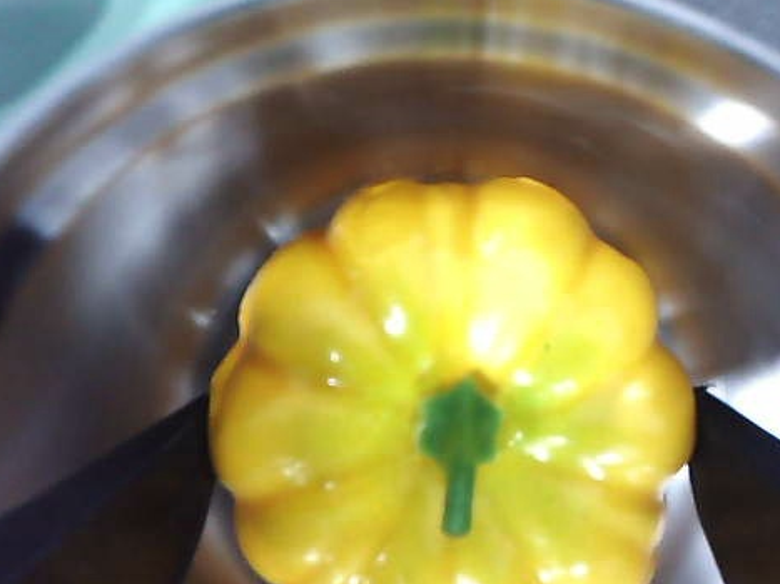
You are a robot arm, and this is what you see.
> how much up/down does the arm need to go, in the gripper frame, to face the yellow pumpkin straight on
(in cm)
up 1.8 centimeters
